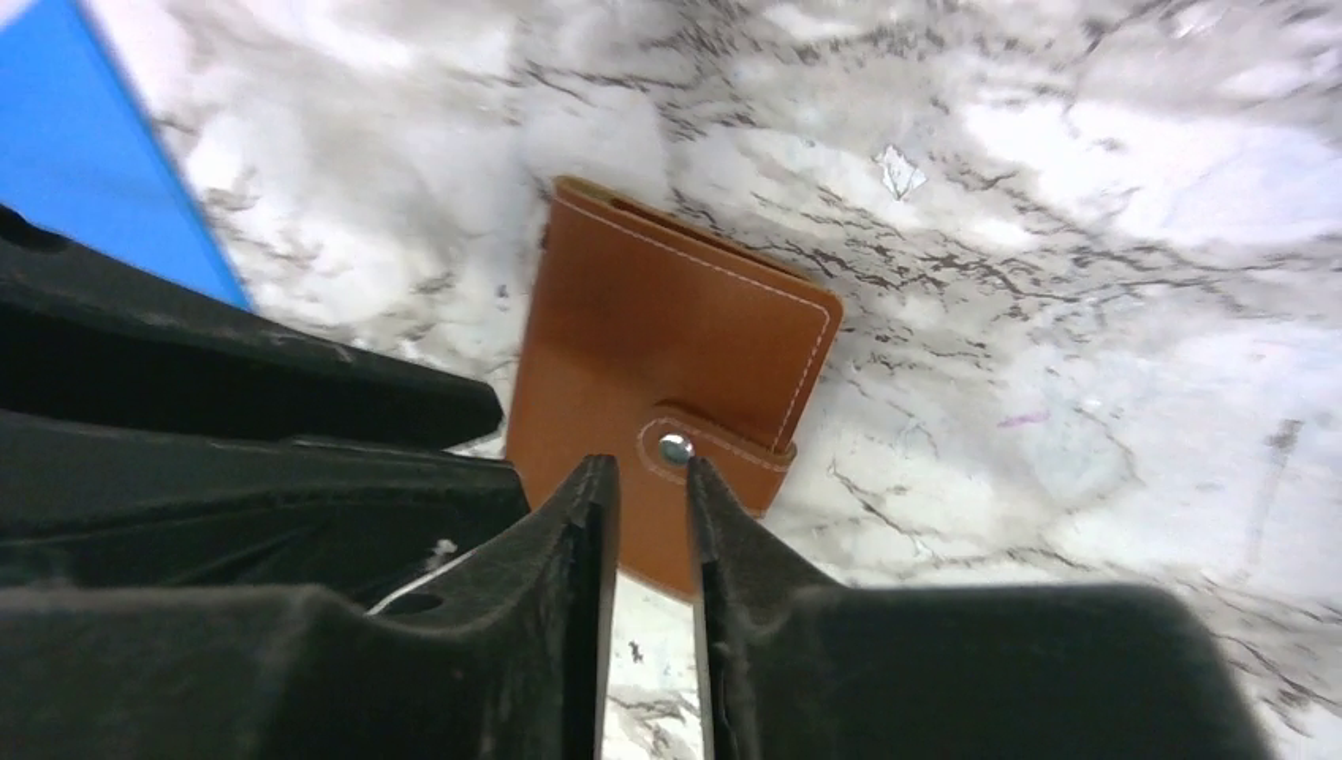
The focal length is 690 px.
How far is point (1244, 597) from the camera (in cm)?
16.0
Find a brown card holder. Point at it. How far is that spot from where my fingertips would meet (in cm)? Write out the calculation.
Where the fingertips would meet: pixel (650, 471), depth ~ 14.9 cm
Brown card holder: pixel (682, 331), depth ~ 16.9 cm
Ahead = object depth - fingertip depth = 16.9 - 14.9 = 2.0 cm
Right of the fingertips ~ 0.7 cm
Down from the fingertips ~ -3.2 cm
Straight-line distance = sqrt(ahead**2 + right**2 + down**2) = sqrt(2.0**2 + 0.7**2 + (-3.2)**2) = 3.8 cm
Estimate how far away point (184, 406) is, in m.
0.111
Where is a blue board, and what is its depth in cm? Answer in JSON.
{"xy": [90, 182], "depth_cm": 24.5}
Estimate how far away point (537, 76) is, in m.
0.172
